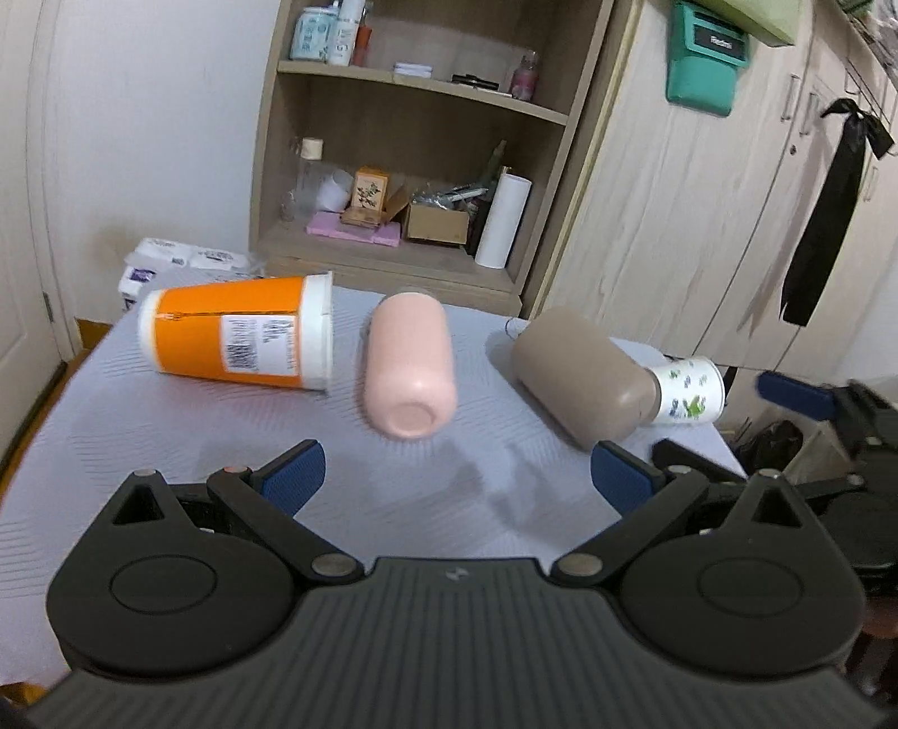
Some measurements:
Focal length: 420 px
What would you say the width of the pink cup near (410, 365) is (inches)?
Looks like 2.3 inches.
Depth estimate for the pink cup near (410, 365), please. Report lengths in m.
It's roughly 0.255 meters from the lens.
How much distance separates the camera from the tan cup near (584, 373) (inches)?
Estimated at 11.6 inches.
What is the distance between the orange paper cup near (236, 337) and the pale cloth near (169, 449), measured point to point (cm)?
I get 8.5 centimeters.
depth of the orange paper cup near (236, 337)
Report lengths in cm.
That's 23.5 centimeters.
